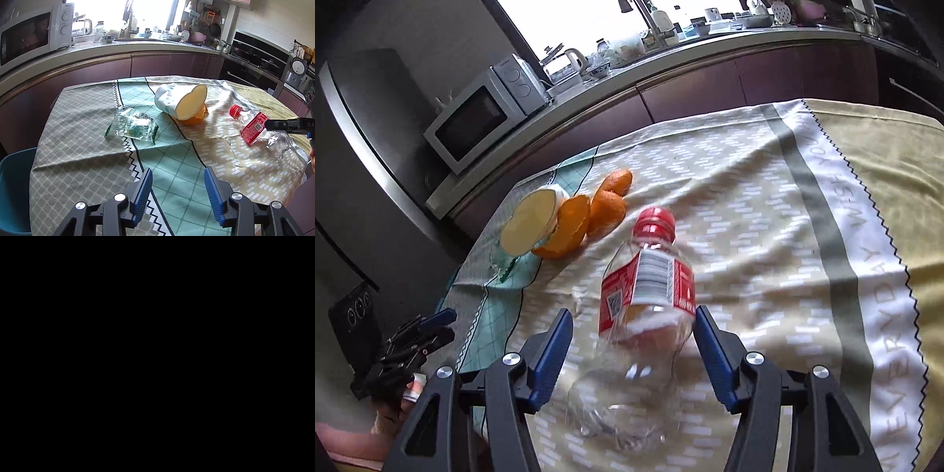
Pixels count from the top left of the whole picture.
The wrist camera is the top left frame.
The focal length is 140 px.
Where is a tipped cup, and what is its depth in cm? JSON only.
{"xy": [178, 101], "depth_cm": 20.7}
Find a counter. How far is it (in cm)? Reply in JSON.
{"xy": [140, 46], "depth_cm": 59.6}
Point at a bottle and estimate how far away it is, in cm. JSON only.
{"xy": [260, 129], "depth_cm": 23.4}
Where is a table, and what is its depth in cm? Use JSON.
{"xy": [70, 152], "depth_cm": 15.4}
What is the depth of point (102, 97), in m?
0.277
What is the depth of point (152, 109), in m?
0.277
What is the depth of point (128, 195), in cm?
7.9
